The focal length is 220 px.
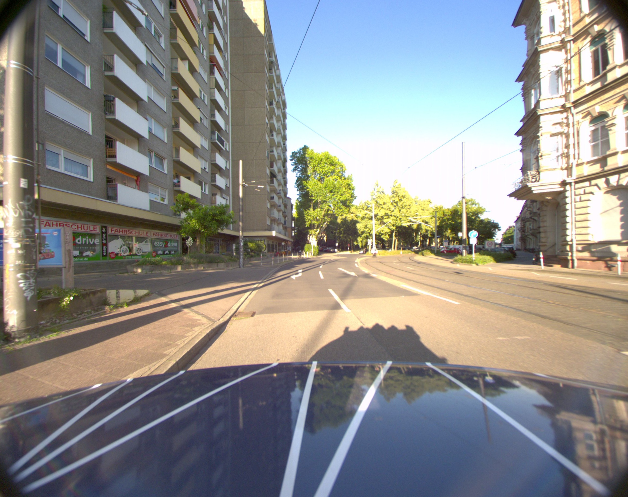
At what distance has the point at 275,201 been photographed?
38799 millimetres

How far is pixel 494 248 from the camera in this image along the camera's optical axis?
24.8m

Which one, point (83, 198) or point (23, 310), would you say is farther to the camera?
point (83, 198)

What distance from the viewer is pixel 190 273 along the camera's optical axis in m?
13.8

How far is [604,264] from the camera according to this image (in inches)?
436

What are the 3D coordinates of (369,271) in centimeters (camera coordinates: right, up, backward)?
(309, -119, -1258)

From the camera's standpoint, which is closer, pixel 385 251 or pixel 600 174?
pixel 600 174

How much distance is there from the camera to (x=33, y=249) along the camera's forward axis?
3.71 metres

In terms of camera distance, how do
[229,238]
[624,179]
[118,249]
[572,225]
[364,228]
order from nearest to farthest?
[624,179] < [572,225] < [118,249] < [229,238] < [364,228]

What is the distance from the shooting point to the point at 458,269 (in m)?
13.5

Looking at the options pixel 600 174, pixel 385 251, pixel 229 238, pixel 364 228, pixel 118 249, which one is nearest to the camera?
pixel 600 174

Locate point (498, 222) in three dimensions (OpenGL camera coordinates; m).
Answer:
(62.48, 9.67, -75.34)

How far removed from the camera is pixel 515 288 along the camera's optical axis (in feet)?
23.9

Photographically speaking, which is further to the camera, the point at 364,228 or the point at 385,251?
the point at 364,228

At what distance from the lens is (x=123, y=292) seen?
771 centimetres

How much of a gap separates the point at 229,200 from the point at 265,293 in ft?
96.2

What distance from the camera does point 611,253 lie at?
10.9 meters

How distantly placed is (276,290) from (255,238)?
2726cm

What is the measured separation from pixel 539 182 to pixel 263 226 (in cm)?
3059

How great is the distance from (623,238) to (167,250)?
2956cm

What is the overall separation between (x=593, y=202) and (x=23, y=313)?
69.3 ft

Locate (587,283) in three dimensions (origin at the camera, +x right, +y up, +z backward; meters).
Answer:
(10.03, -1.17, -8.11)

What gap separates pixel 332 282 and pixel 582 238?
46.6 ft
